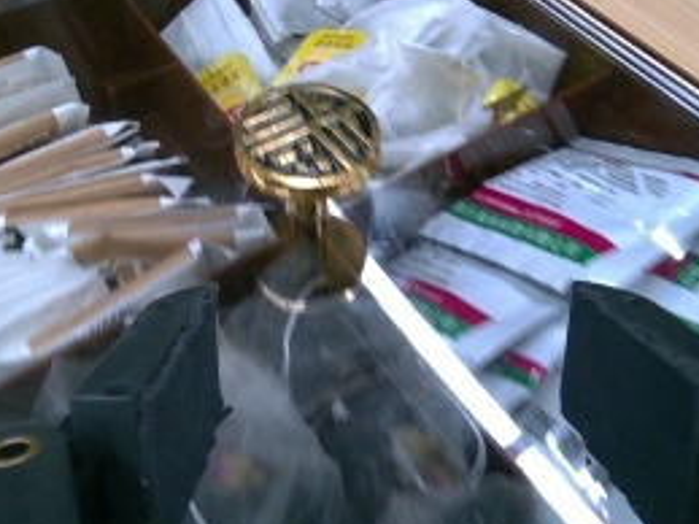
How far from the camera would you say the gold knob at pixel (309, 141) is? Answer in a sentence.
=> Seen from the camera, the gold knob at pixel (309, 141) lies at a depth of 0.13 m.
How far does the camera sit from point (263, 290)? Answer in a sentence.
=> Relative to the camera, point (263, 290) sits at a depth of 0.15 m.
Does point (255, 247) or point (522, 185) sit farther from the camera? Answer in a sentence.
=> When point (255, 247) and point (522, 185) are compared by camera distance, the farther is point (522, 185).
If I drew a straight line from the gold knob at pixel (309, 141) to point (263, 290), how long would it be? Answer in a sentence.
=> The distance separating the gold knob at pixel (309, 141) and point (263, 290) is roughly 0.04 m.
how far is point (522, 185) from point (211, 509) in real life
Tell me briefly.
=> The distance separating point (211, 509) and point (522, 185) is roughly 0.13 m.
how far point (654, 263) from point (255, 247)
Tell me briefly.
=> The estimated distance from point (255, 247) to point (654, 263) is 0.11 m.
